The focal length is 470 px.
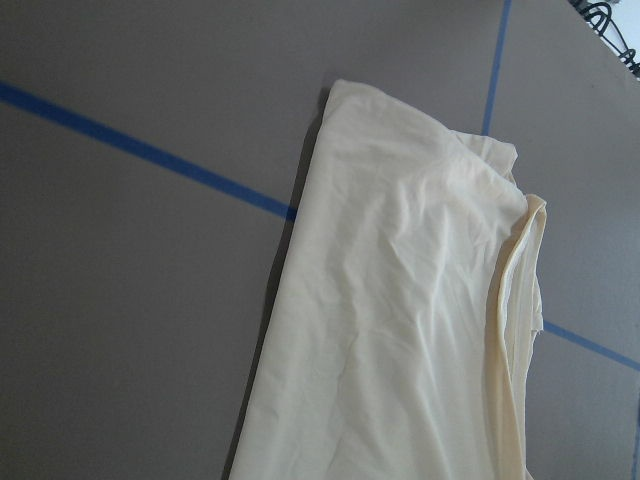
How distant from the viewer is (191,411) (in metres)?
0.262

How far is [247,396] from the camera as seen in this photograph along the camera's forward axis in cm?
28.1

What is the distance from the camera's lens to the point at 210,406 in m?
0.269

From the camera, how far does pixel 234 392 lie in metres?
0.277
